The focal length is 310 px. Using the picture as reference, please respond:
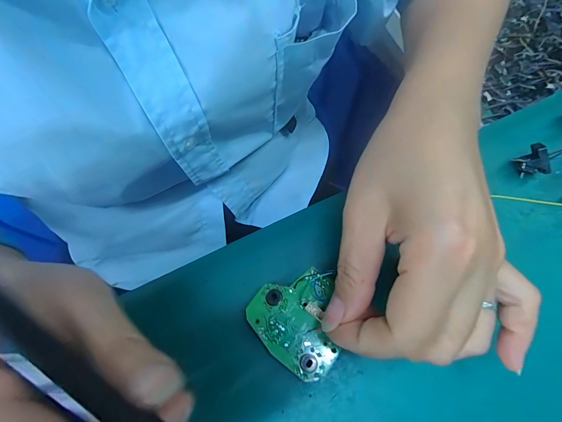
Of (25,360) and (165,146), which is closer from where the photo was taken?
(25,360)

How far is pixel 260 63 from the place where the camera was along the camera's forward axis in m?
0.204

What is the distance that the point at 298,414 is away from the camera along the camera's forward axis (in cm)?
16.5

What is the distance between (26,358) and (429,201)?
151 mm

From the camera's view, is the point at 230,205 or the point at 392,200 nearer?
the point at 392,200

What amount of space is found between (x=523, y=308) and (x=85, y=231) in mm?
305

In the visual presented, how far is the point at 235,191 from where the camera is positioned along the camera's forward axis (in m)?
0.317

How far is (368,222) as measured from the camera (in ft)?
0.469

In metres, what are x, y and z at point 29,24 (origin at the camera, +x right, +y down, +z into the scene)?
(-0.118, -0.087, 0.144)

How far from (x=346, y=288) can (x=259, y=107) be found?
0.162m

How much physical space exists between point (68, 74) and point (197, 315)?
148 mm

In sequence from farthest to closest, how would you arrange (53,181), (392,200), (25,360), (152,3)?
(53,181) → (152,3) → (392,200) → (25,360)

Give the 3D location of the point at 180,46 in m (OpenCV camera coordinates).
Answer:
(-0.057, -0.094, 0.176)

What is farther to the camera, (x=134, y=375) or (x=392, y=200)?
(x=392, y=200)

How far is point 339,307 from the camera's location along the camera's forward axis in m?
0.149

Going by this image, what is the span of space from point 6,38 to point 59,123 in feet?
0.134

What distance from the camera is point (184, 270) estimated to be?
0.639ft

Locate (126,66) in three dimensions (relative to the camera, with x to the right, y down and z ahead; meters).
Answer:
(-0.088, -0.082, 0.174)

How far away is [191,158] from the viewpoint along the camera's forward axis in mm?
237

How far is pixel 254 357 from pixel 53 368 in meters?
0.105

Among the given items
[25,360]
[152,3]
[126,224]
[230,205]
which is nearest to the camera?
[25,360]

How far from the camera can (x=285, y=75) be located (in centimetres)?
23.1

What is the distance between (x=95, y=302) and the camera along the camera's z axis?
0.127 metres
